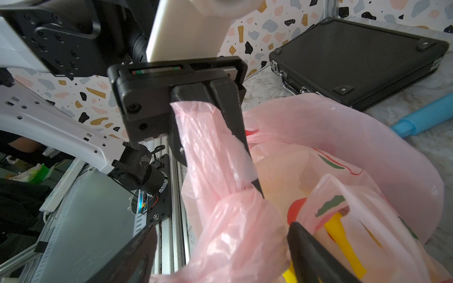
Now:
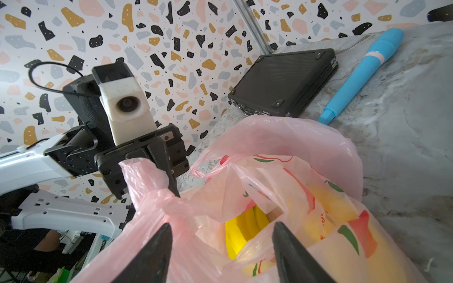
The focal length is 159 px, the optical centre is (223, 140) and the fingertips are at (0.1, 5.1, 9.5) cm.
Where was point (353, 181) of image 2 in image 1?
[422, 227]
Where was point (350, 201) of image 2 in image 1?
[429, 257]
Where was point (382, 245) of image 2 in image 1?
out of view
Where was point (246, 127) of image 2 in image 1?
[305, 106]
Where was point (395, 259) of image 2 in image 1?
out of view
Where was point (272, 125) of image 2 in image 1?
[341, 118]
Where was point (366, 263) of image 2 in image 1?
out of view
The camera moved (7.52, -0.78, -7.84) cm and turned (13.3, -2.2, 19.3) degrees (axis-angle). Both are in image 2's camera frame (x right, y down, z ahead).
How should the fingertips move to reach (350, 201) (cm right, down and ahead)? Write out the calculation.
Match in image 1: (429, 257)
Lens distortion: small
Corrected for the turn = (429, 257) rotated by (-13.3, 2.2, -19.3) degrees = (527, 232)
Parallax in x = 527 − 350 = 177 px
Pixels from centre = 527 − 223 = 304 px
Depth = (focal length × move right − pixels from centre × move ahead) ÷ parallax = (159 × 7.52 − 304 × (-7.84)) ÷ 177 = (1195.68 − (-2383.36)) ÷ 177 = 3579.04 ÷ 177 = 20.2 cm
Right of the camera ≈ 16.3 cm
Down from the camera ≈ 7.2 cm
Offset = (right, down, depth) − fingertips = (16.3, 7.2, 20.2) − (0.1, 5.1, 9.5) = (16.2, 2.1, 10.7) cm
Between the fingers? no
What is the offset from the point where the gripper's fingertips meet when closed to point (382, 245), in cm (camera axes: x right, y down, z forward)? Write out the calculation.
Match in image 1: out of view, so can't triangulate
Estimated depth ≈ 17.0 cm
Right of the camera ≈ 17.1 cm
Down from the camera ≈ 10.5 cm
Offset = (right, down, depth) − fingertips = (17.1, 10.5, 17.0) − (0.1, 5.1, 9.5) = (17.0, 5.4, 7.5) cm
Between the fingers? no
